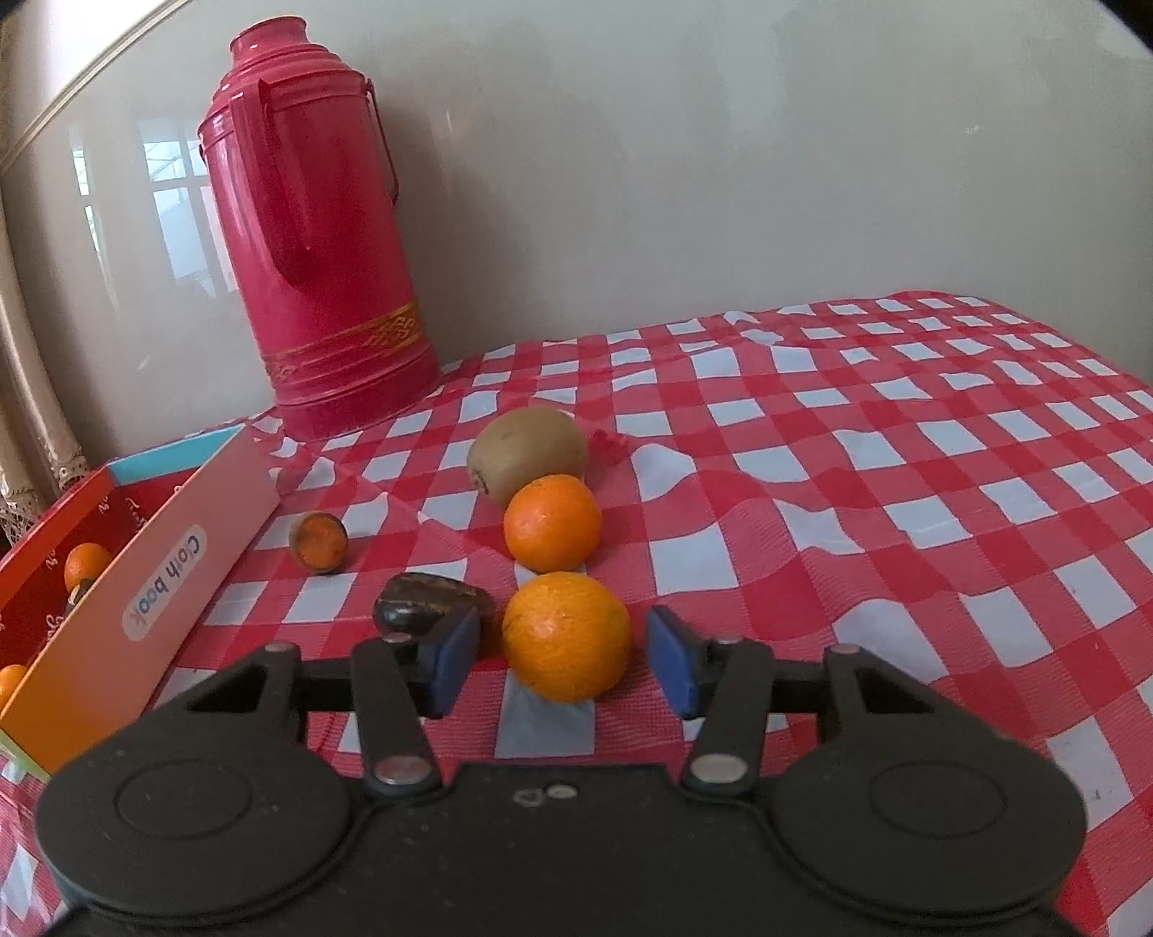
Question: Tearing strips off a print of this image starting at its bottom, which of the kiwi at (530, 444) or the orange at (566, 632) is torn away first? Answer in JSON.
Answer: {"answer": "the orange"}

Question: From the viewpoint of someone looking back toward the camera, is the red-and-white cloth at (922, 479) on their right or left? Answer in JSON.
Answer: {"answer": "left"}

